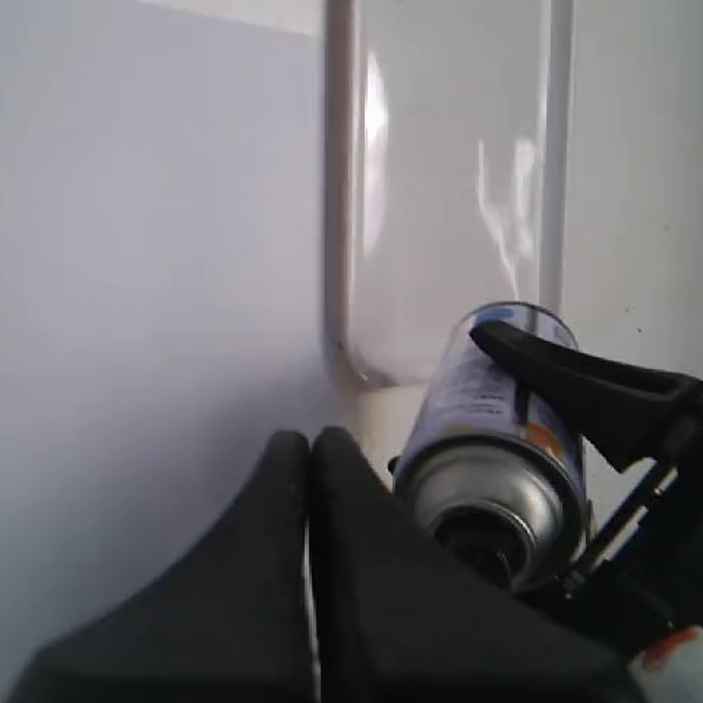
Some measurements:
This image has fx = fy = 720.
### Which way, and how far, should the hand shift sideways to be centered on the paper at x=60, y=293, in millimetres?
Looks like 91 mm left.

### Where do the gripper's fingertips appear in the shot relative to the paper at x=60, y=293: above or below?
In the shot, the gripper's fingertips are below the paper at x=60, y=293.

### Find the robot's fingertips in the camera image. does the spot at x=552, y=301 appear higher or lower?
The spot at x=552, y=301 is higher in the camera image.

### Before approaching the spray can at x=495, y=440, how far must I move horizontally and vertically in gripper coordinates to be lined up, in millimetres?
The gripper should go 54 mm right and 36 mm down.

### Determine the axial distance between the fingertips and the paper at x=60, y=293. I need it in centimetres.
Around 14.7 cm forward.

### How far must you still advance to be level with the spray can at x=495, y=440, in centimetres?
About 8.5 cm, forward only.

